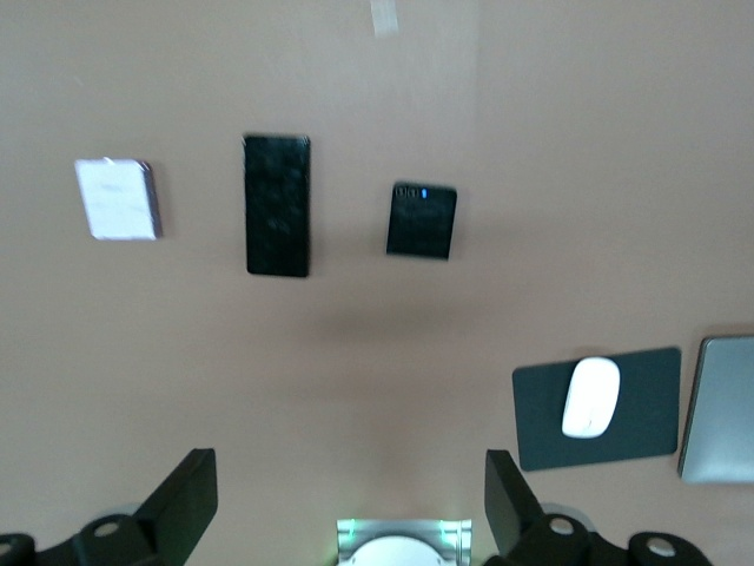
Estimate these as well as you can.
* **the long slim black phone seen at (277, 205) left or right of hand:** left
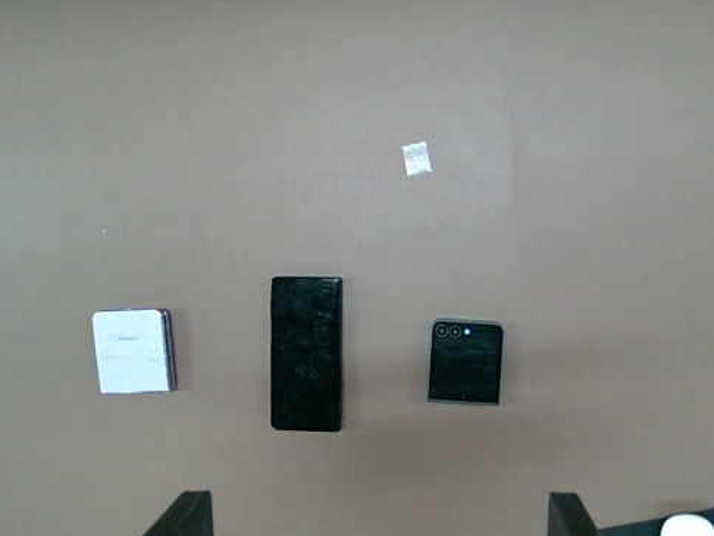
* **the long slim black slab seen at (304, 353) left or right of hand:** left
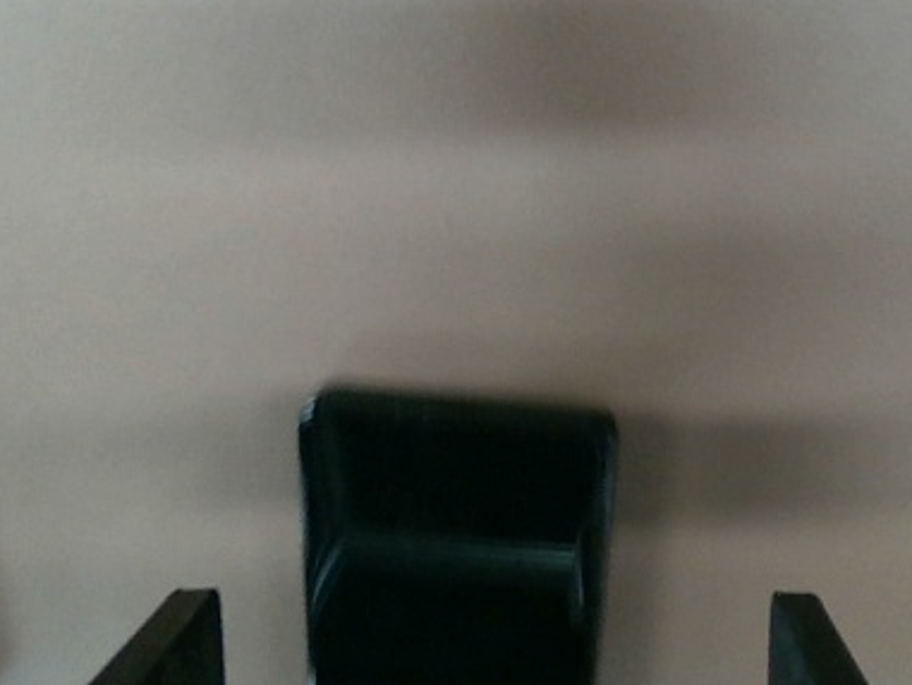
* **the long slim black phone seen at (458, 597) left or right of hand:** left
